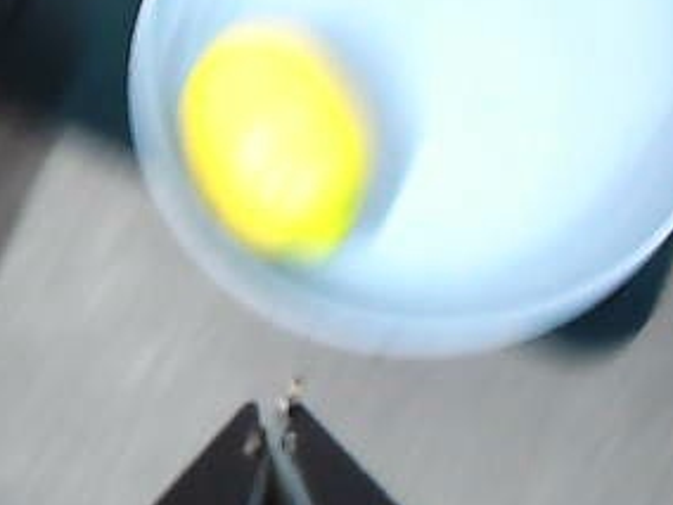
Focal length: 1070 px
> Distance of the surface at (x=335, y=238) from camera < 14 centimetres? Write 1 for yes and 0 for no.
0
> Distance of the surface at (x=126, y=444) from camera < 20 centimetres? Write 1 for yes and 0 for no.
0
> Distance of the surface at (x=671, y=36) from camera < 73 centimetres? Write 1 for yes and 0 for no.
1
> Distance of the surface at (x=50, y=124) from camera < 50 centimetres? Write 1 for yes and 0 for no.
1
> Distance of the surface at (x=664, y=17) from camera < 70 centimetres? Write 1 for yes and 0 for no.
1
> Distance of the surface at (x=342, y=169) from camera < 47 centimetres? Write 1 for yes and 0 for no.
1
